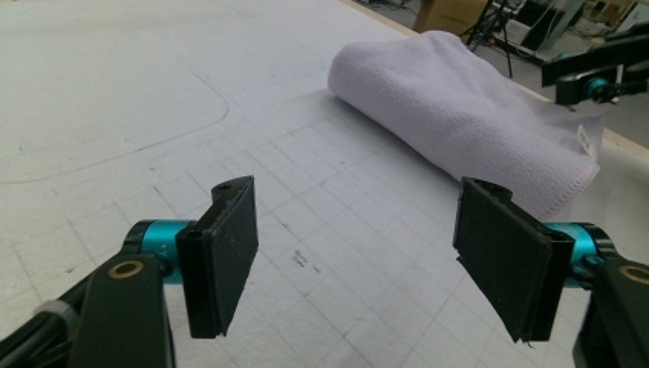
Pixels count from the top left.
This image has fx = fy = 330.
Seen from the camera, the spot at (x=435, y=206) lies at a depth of 216 millimetres.
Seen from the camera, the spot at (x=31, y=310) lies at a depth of 120 millimetres.
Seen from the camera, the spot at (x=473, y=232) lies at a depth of 92 millimetres.
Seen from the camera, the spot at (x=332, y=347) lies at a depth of 136 millimetres.
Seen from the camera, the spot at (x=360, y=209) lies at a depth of 198 millimetres.
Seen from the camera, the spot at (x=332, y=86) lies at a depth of 269 millimetres.
